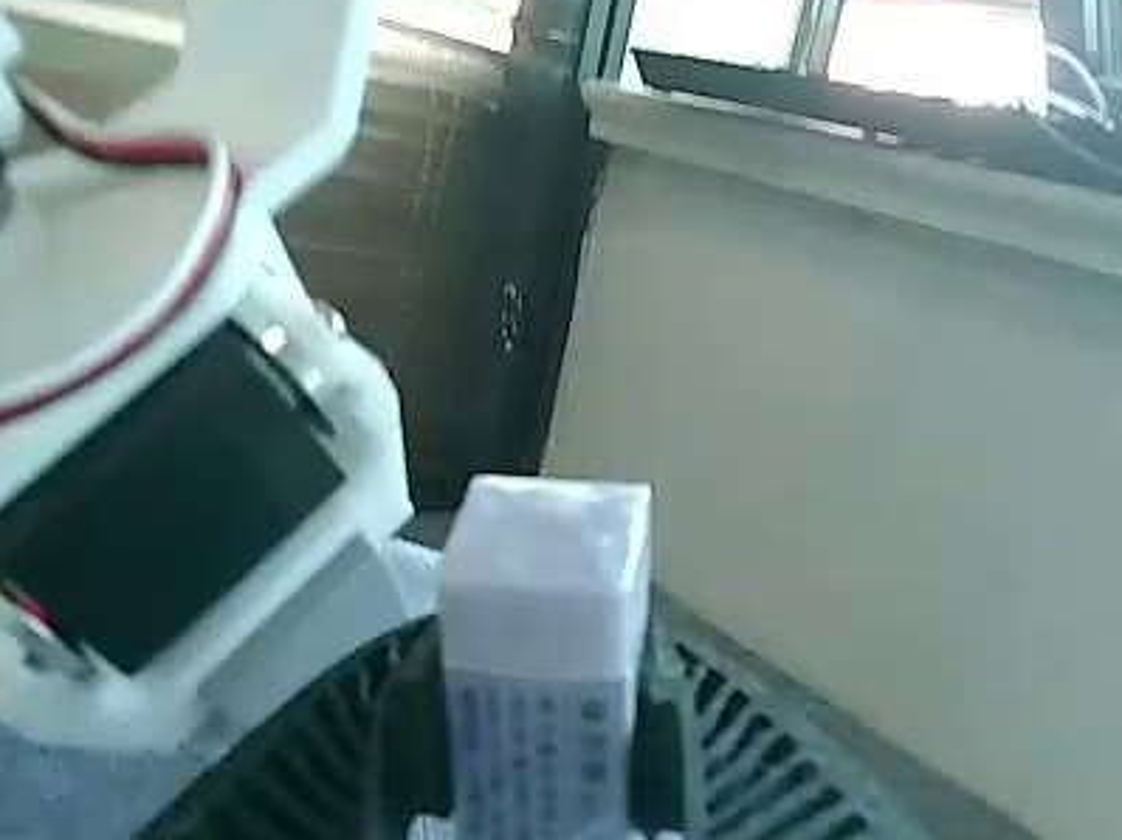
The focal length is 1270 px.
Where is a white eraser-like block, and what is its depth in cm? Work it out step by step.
Pixel: (539, 832)
Edges: (453, 771), (625, 780)
Span in pixels = √((625 - 453)² + (780 - 771)²) = 172 px
True span ≈ 1.6 cm
Distance from the camera = focal length · true span / span in pixels = 1270 · 1.6 / 172 = 11.8 cm
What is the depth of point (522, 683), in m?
0.114
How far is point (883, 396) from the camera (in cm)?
59.4
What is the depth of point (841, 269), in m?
0.611
